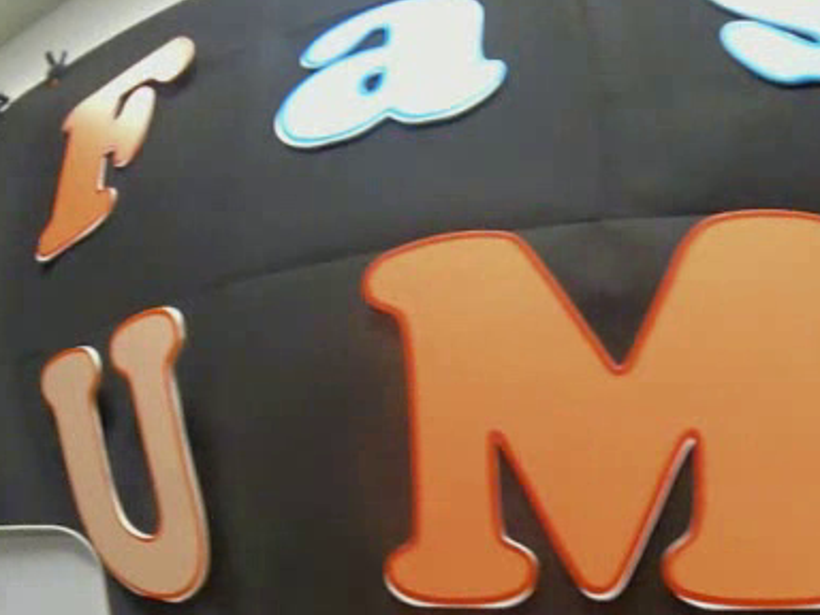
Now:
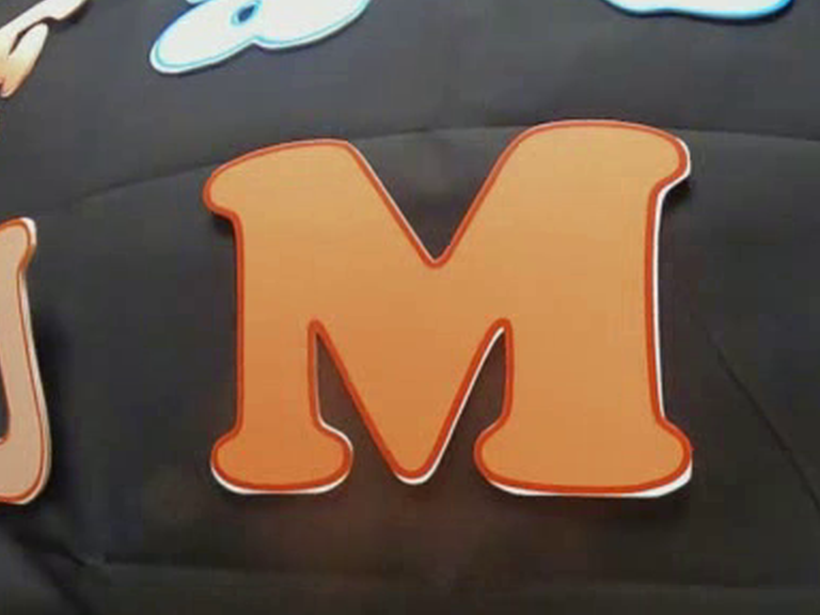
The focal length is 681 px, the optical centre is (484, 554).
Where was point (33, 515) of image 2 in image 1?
[187, 614]
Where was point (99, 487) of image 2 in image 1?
[258, 588]
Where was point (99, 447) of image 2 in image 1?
[257, 547]
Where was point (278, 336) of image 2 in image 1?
[456, 446]
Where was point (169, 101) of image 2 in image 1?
[305, 178]
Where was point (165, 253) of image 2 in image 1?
[320, 346]
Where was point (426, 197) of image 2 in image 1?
[602, 296]
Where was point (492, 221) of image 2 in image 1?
[674, 322]
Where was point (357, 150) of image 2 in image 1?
[525, 243]
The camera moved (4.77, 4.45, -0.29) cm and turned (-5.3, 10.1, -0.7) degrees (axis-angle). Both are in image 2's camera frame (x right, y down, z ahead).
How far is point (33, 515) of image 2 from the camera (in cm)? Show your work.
In image 1: (187, 614)
Lens distortion: too large to triangulate
Depth ≈ 55.8 cm
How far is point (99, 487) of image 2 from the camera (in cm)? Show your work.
In image 1: (258, 588)
Lens distortion: too large to triangulate
Depth ≈ 53.2 cm
